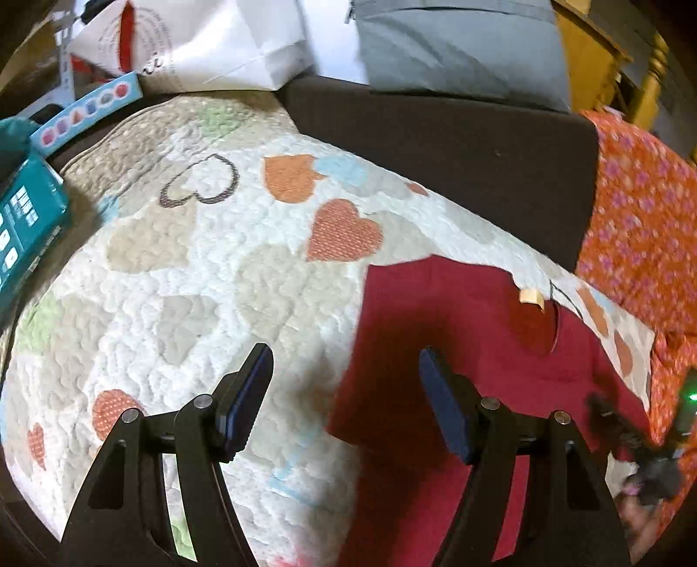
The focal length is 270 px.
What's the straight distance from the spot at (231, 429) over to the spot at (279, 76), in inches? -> About 20.0 in
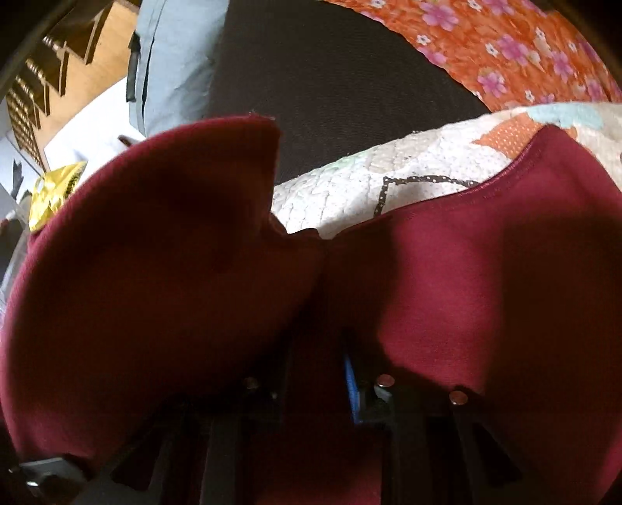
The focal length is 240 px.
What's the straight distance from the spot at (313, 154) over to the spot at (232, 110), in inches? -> About 5.1 in
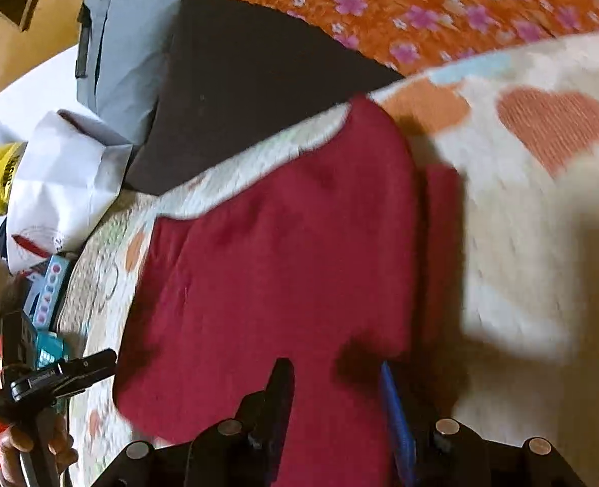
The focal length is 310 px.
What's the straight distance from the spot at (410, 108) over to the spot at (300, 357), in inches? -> About 9.0 in
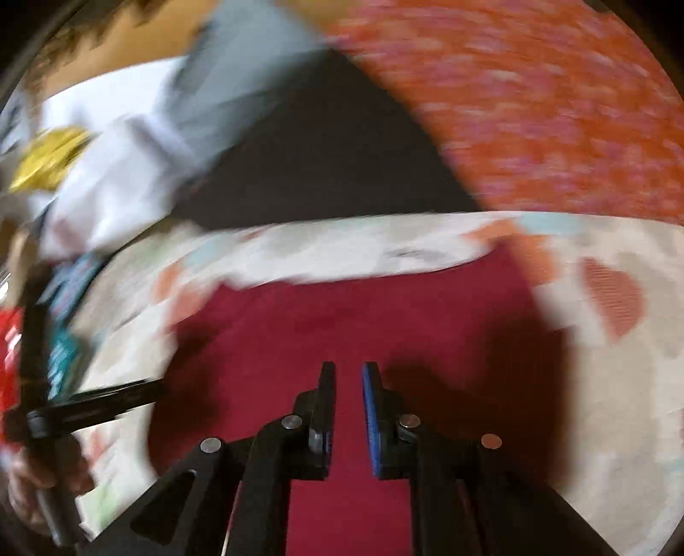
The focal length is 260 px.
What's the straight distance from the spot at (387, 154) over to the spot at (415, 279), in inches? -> About 6.7 in
